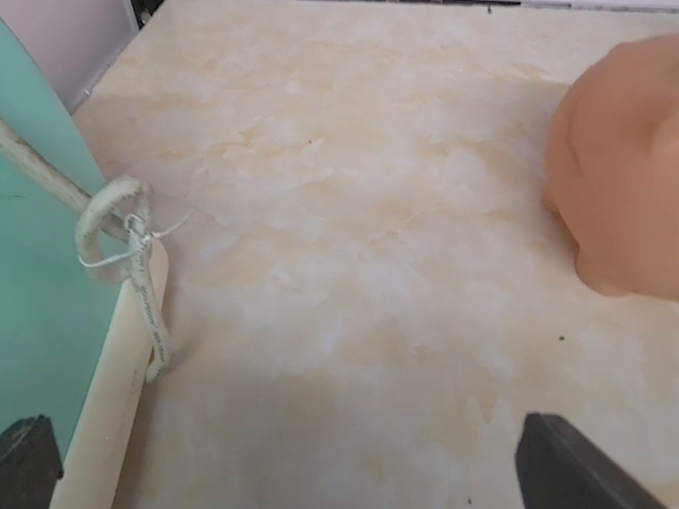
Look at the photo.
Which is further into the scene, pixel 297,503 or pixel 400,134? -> pixel 400,134
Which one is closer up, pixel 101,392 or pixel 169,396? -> pixel 101,392
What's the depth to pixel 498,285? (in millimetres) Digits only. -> 275
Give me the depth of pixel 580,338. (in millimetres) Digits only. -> 259
